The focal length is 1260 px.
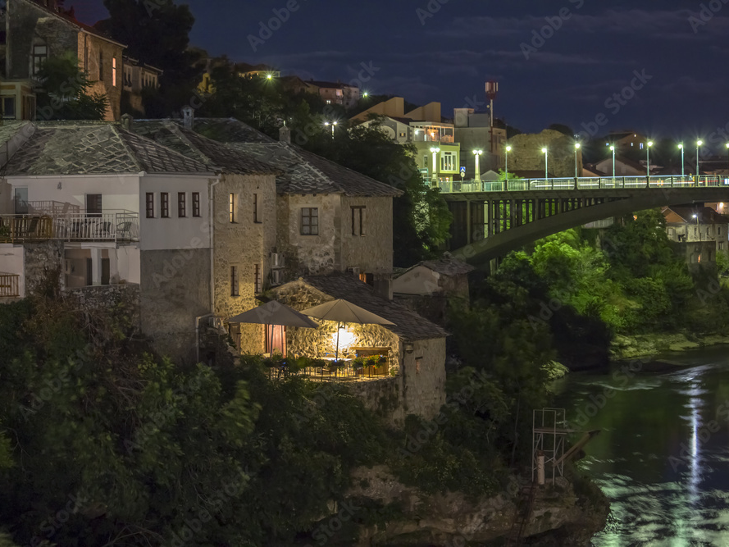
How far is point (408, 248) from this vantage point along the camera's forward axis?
218 feet

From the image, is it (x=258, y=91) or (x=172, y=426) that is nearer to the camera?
(x=172, y=426)

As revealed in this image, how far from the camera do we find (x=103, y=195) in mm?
38624

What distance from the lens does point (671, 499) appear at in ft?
153

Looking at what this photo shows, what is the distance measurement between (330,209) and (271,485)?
45.7 ft

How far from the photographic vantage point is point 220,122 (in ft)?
166

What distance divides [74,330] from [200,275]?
6.81m

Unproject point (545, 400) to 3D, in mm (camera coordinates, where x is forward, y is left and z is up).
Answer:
(44898, -6445, -4520)

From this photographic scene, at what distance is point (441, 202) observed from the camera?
236ft

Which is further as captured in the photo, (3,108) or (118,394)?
(3,108)

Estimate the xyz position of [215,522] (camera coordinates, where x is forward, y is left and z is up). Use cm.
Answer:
(3452, 407, -680)

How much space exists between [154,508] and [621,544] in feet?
53.8

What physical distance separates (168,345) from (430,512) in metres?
9.49

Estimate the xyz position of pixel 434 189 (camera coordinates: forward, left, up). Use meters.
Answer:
(73.33, -4.04, 4.90)

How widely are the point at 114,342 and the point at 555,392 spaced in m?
33.2

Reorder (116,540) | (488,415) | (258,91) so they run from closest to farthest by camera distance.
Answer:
1. (116,540)
2. (488,415)
3. (258,91)

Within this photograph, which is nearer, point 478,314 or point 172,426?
point 172,426

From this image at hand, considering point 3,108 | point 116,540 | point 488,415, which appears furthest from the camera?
point 3,108

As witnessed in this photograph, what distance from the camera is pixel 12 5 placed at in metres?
59.0

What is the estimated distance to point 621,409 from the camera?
198 feet

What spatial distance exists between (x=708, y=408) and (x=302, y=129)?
933 inches

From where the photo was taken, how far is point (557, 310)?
78744mm

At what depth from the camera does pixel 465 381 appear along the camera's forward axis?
137ft
